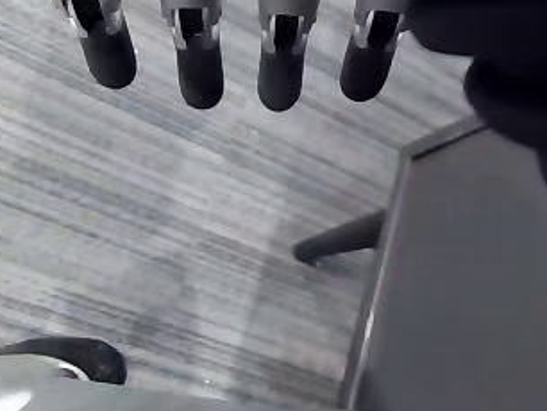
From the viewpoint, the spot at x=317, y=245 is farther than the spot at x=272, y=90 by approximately 0.449 metres.
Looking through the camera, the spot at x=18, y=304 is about 0.563 metres away.
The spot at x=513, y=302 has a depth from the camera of 0.310 metres.
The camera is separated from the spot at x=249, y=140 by 0.662 metres.
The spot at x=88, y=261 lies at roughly 0.588 metres from the camera.
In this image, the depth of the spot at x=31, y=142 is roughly 0.578 metres.
